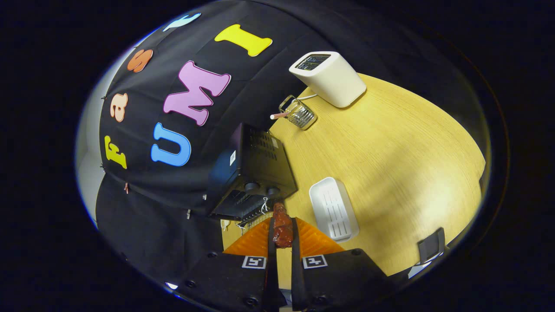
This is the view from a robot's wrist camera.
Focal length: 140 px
Operator: What's the distance from my viewpoint to the black toaster oven at pixel <251, 173>? No need to be exact.
Robot: 307 millimeters
Operator: Is the white box-shaped appliance at pixel <330, 78> more than 200 millimeters from where the picture was taken? Yes or no?
Robot: yes
Operator: how far is the black toaster oven at pixel <251, 173> from the pale wood-grain worktop at pixel <390, 143> in real life
No need to be exact.
Robot: 314 millimeters
Operator: Not the pixel distance, the real one: how far is the white ribbed tray at pixel <334, 208> from point <274, 168>? No need to be exact.
Robot: 189 millimeters
Operator: Would you say the white ribbed tray at pixel <334, 208> lies more than 100 millimeters from where the camera is? Yes or no?
Robot: yes
Operator: Checking: how far is the pale wood-grain worktop at pixel <390, 143> from my camera right now? No need to be exact.
Robot: 234 millimeters
